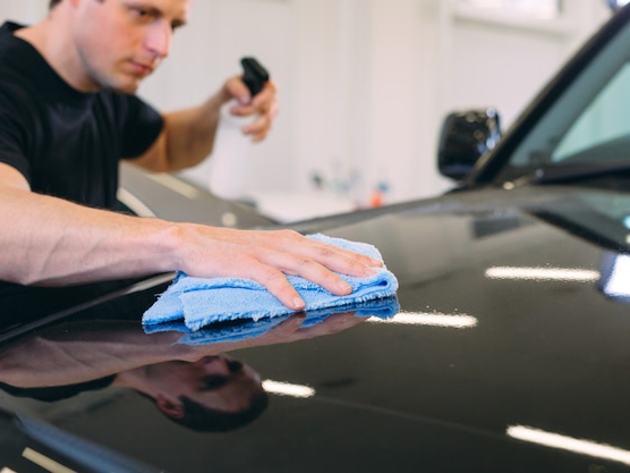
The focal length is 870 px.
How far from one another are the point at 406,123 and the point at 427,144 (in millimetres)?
247

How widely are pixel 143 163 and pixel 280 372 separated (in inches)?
65.7

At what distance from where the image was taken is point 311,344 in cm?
77

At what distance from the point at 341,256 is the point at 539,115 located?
935 millimetres

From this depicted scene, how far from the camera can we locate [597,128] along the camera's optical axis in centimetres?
165

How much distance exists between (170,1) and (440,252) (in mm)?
878

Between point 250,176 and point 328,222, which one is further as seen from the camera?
point 250,176

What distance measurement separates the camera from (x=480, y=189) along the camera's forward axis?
1.59 meters

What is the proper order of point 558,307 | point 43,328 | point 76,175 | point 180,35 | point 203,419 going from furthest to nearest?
1. point 180,35
2. point 76,175
3. point 43,328
4. point 558,307
5. point 203,419

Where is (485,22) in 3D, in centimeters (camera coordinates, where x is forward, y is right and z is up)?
(662, 130, 163)

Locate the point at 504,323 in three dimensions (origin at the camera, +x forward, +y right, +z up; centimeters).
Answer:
(77, 17, -8)

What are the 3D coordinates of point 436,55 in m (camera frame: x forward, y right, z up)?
(6.27, 0.88, 1.31)

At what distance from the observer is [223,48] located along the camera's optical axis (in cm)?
534

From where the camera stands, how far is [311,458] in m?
0.56

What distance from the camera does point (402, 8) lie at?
6.00 meters

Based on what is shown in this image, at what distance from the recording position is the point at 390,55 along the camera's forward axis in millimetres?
6006

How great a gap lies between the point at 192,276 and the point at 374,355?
1.07 ft

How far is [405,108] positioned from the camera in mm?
6231

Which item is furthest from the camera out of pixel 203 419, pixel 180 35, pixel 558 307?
pixel 180 35

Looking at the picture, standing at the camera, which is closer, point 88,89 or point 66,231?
point 66,231

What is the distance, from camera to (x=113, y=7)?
1656 mm

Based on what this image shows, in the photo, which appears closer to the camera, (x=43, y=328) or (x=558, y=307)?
(x=558, y=307)

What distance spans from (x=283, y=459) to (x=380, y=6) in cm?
558
